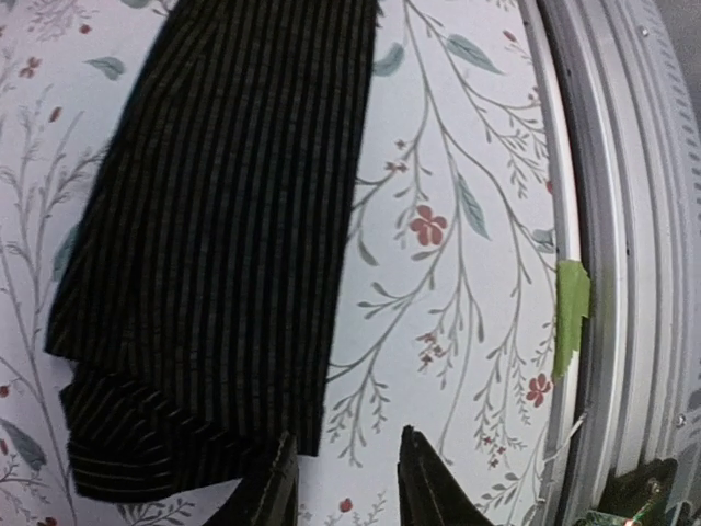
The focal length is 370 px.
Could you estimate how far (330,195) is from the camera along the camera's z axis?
0.434 ft

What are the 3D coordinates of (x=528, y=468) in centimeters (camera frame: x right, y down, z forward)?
(8.8, 10.2, 14.8)

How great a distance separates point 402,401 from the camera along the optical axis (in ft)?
0.464

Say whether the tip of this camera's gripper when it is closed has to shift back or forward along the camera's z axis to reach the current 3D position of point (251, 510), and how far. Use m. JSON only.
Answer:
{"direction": "back", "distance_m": 0.036}

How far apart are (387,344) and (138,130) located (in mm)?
124

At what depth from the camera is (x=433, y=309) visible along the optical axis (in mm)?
146

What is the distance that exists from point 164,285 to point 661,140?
286 mm

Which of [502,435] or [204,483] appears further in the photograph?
[502,435]

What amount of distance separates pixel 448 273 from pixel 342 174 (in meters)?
0.058

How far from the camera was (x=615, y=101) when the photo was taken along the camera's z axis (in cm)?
17.4

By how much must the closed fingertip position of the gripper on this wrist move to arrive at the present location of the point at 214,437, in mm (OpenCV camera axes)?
(-46, 9, 18)

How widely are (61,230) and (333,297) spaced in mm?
119

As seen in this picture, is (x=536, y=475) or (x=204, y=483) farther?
(x=536, y=475)

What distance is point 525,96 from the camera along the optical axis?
0.162m

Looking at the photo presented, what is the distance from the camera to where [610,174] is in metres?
0.168

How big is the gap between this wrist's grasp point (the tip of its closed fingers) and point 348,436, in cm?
4.8

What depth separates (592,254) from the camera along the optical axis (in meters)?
0.178

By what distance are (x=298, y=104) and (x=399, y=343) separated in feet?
0.327

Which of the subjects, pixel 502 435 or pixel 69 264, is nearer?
pixel 69 264

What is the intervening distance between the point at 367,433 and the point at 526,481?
0.294ft

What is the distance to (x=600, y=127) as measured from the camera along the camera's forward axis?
0.170 metres

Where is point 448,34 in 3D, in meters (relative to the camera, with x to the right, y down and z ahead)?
(0.050, -0.111, 0.159)

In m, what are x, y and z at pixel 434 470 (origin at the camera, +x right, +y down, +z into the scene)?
(0.019, 0.046, 0.070)

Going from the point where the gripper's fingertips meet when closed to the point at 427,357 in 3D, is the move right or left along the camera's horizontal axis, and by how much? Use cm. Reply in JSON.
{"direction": "right", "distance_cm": 3.2}

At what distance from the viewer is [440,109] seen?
15.4cm
